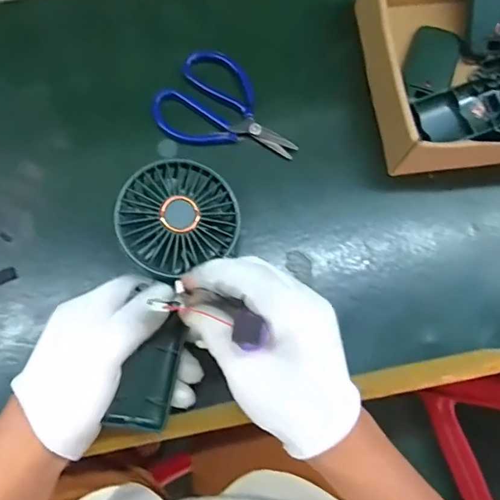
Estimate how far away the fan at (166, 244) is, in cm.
32.7
